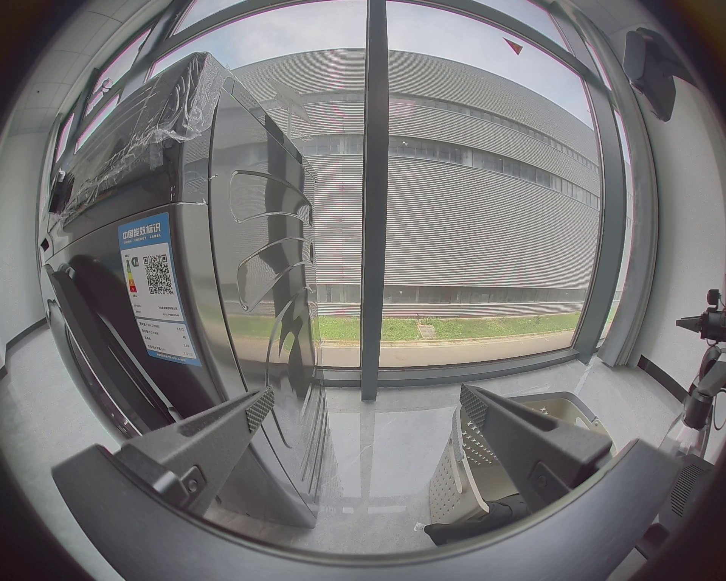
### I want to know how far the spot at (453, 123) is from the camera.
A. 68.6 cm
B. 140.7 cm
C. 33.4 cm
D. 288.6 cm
A

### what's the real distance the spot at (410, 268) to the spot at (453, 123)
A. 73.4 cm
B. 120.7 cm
A

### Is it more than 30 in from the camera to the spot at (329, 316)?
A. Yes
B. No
A

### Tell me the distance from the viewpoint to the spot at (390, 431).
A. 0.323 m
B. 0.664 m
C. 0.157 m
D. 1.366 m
B

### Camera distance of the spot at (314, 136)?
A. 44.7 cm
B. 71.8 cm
B

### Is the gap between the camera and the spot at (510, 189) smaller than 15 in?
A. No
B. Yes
A

